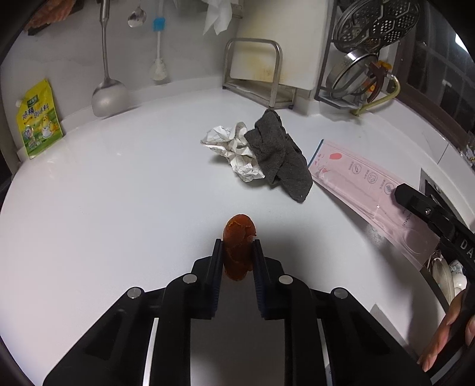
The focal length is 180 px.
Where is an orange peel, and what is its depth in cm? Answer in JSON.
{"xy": [239, 251], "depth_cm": 11.5}
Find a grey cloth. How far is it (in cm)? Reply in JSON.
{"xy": [279, 157], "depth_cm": 16.5}
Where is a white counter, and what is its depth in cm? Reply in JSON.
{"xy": [119, 208], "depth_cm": 16.6}
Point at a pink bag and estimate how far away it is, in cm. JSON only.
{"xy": [365, 178], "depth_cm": 15.0}
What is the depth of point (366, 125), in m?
0.46
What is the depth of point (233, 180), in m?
0.21
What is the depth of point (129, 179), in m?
0.20
